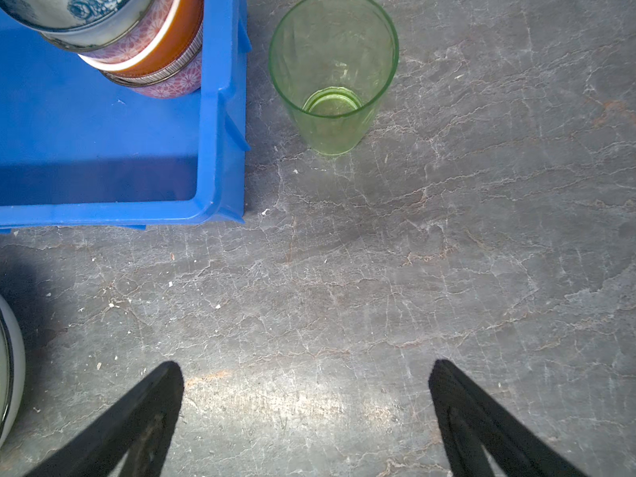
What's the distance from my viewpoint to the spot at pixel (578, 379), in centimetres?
22.9

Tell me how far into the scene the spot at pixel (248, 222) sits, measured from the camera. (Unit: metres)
0.256

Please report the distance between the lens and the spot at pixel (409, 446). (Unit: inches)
9.2

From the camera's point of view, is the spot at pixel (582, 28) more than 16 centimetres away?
Yes

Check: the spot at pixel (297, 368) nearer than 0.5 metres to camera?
Yes

